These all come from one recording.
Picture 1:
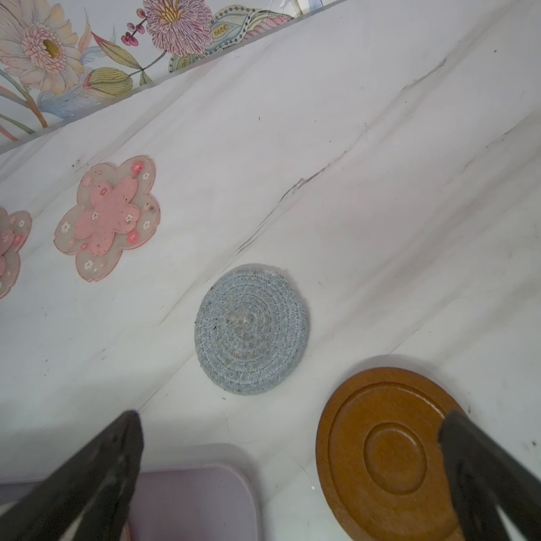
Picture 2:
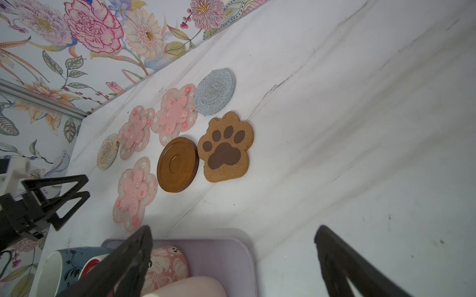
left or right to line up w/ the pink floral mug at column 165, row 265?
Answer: left
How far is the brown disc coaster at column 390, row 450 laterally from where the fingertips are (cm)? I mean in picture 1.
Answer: right by 7.3 cm
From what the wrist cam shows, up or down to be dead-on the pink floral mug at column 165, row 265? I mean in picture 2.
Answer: down
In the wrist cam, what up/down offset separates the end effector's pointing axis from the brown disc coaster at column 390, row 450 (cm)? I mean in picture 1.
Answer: down by 12.0 cm
